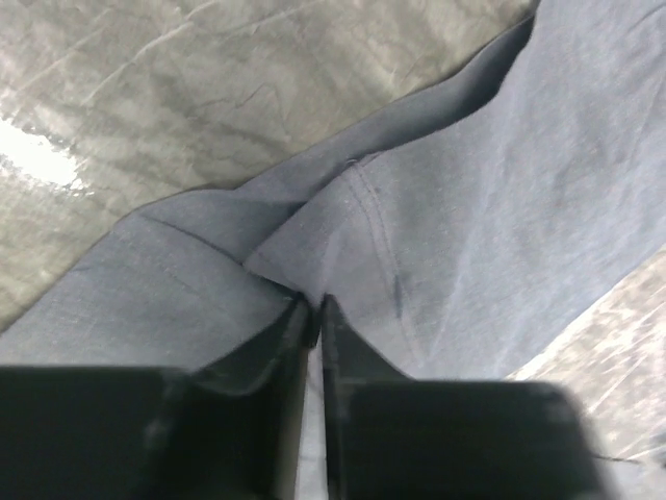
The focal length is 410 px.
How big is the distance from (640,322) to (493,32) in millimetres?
243

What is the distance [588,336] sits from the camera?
0.857 ft

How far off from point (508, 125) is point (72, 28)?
0.14 meters

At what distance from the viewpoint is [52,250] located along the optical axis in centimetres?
12.2

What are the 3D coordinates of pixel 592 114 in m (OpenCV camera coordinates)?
(0.108, -0.057, 0.167)

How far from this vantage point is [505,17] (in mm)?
137

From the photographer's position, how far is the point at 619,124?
0.17 m

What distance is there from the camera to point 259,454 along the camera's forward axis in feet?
0.19

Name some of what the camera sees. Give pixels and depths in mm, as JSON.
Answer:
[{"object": "grey cloth", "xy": [501, 186], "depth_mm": 169}]

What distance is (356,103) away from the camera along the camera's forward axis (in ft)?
0.44

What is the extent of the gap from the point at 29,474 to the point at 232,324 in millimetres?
130

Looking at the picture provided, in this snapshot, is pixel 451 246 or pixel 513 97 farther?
pixel 451 246

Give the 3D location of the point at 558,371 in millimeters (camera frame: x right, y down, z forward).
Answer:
(151, 79, 269)

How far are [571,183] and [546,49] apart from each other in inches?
2.46

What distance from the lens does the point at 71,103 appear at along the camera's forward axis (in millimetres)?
106

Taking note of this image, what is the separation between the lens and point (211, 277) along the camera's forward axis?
0.474 ft

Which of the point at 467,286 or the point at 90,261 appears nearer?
the point at 90,261

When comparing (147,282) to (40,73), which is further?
(147,282)
